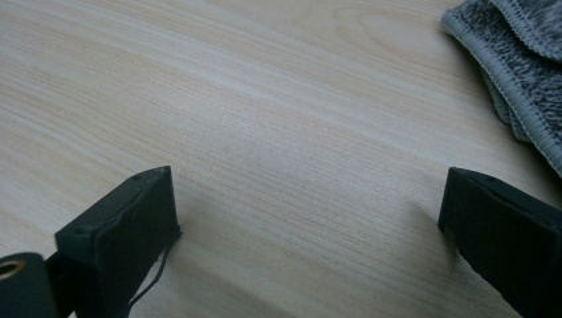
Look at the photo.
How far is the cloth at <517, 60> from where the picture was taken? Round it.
11 cm
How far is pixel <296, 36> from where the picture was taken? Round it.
14 cm
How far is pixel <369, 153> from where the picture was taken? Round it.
11 cm
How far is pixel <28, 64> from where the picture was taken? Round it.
13 cm
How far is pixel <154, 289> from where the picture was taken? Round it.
9 cm
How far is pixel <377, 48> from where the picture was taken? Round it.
14 cm
